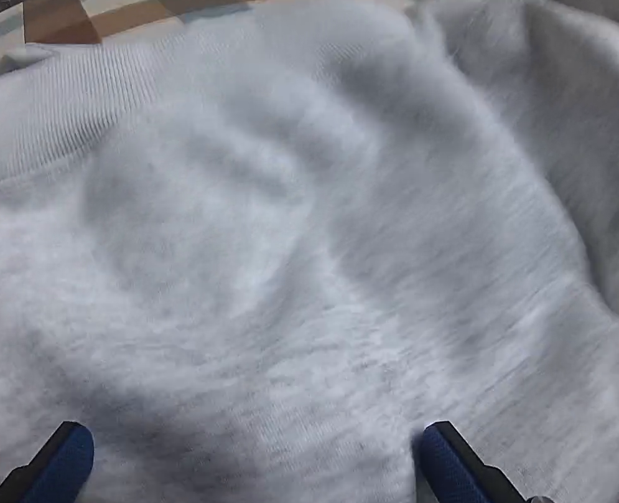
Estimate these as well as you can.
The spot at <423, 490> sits 9 cm from the camera.
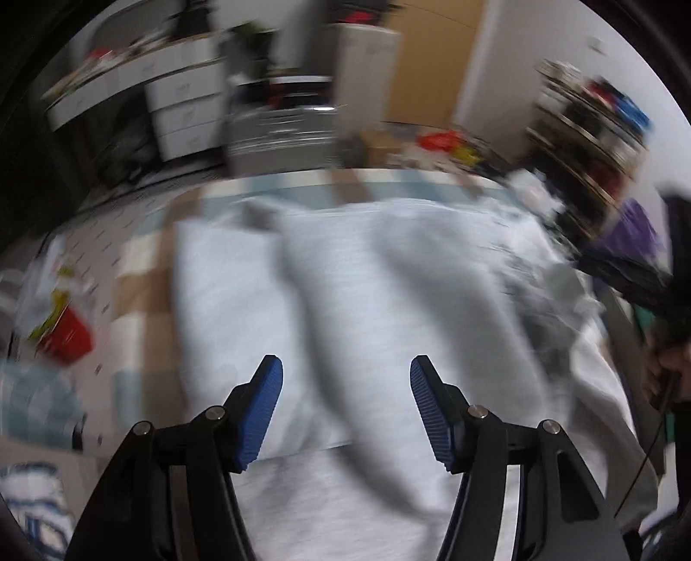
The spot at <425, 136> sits 140 cm from the camera.
